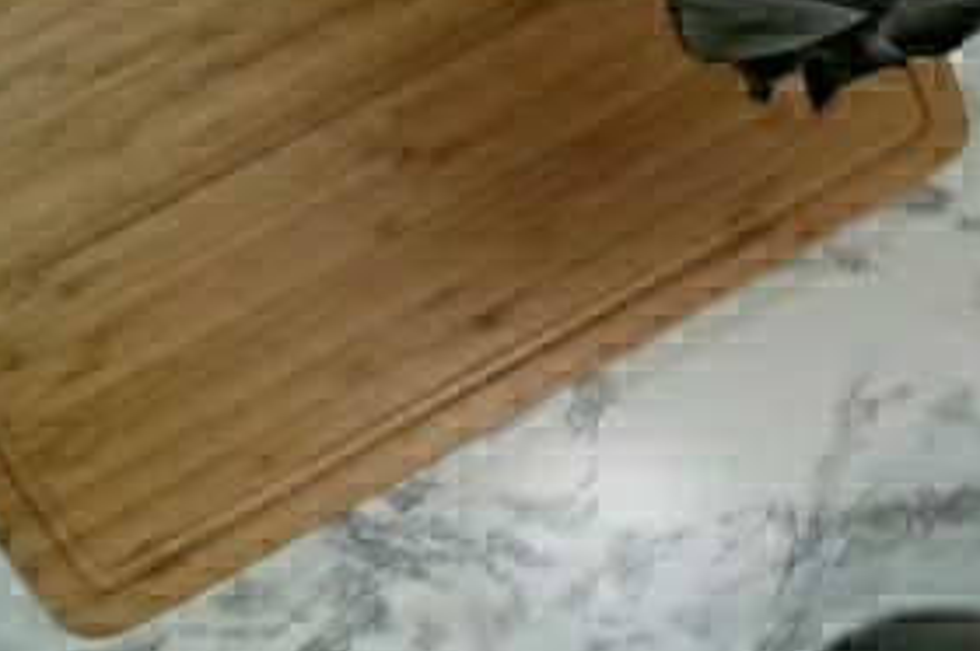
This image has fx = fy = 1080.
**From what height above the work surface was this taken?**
43.5 cm

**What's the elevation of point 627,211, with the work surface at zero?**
1.5 cm

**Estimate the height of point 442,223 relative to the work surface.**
1.5 cm

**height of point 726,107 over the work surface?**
1.6 cm

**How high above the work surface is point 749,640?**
0.0 cm

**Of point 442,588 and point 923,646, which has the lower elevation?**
point 442,588

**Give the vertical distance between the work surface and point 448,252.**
1.5 cm

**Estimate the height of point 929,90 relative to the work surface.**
1.8 cm

